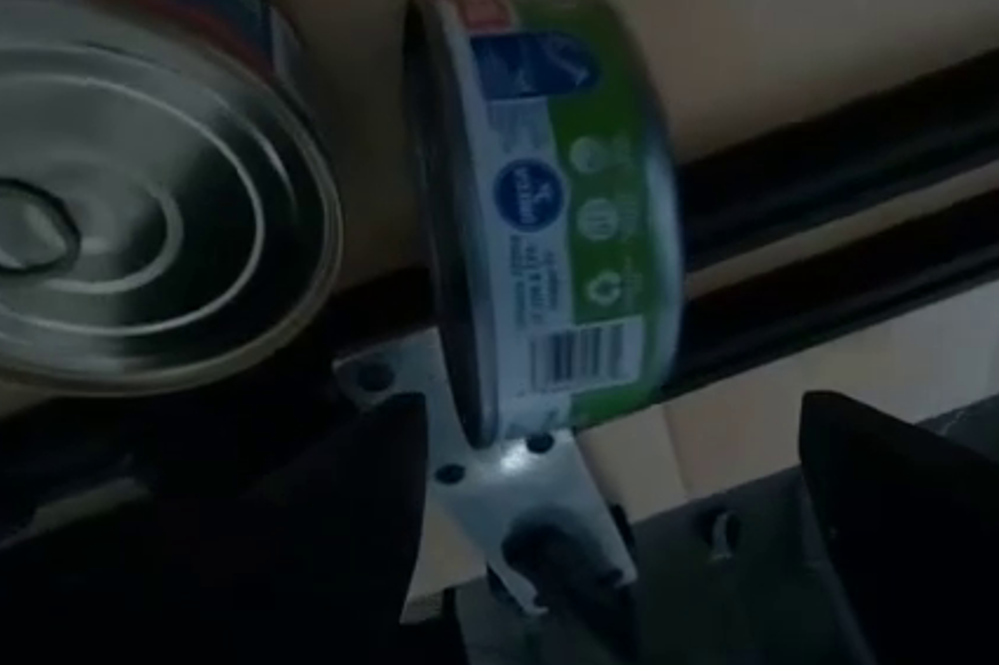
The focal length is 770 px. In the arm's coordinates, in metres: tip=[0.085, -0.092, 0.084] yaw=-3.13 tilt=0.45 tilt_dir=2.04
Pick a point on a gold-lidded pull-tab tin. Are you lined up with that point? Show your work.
Gold-lidded pull-tab tin: pixel (55, 189)
Spot straight below the gripper: (600, 356)
Error right in the image ≈ -0.080 m
Error up in the image ≈ 0.017 m
Image right, in the arm's axes = (cos(yaw), sin(yaw)) = (cos(-3.13), sin(-3.13)) = (-1.000, -0.012)
Image up, in the arm's axes = (-sin(yaw), cos(yaw)) = (0.012, -1.000)
Move = error right * image right + error up * image up = -0.080 * (-1.000, -0.012) + 0.017 * (0.012, -1.000) = (0.080, -0.016) m
Goal = tip + move = (0.085, -0.092) + (0.080, -0.016) = (0.165, -0.108) m
Length of the move = sqrt(0.080^2 + (-0.016)^2) = 0.082 m
Lined up (within 0.02 m)? 0.082 >= 0.02, so no
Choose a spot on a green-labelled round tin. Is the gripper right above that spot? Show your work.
Green-labelled round tin: pixel (539, 212)
Spot straight below the gripper: (600, 356)
Error right in the image ≈ -0.008 m
Error up in the image ≈ 0.021 m
Image right, in the arm's axes = (cos(yaw), sin(yaw)) = (cos(-3.13), sin(-3.13)) = (-1.000, -0.012)
Image up, in the arm's axes = (-sin(yaw), cos(yaw)) = (0.012, -1.000)
Move = error right * image right + error up * image up = -0.008 * (-1.000, -0.012) + 0.021 * (0.012, -1.000) = (0.008, -0.021) m
Goal = tip + move = (0.085, -0.092) + (0.008, -0.021) = (0.093, -0.113) m
Length of the move = sqrt(0.008^2 + (-0.021)^2) = 0.022 m
Lined up (within 0.02 m)? 0.022 >= 0.02, so no
